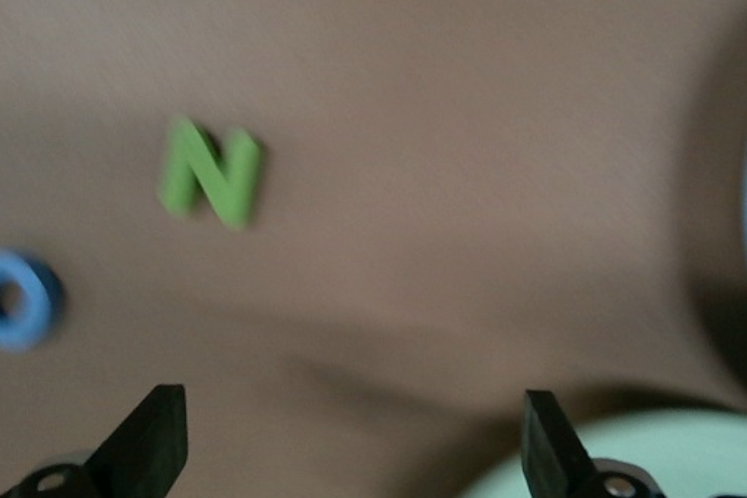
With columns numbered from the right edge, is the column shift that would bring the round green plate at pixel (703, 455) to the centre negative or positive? Positive.
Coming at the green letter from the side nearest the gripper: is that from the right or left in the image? Right.
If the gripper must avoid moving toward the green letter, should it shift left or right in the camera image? Right.
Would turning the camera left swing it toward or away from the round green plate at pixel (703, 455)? Away from.
